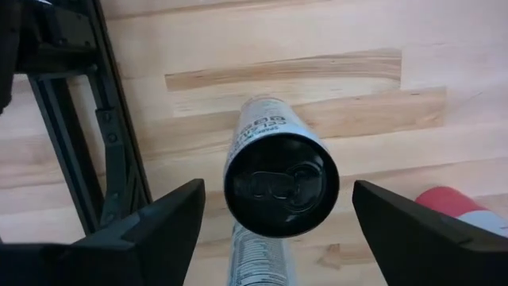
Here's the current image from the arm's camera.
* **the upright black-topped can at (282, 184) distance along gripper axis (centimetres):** 0.9
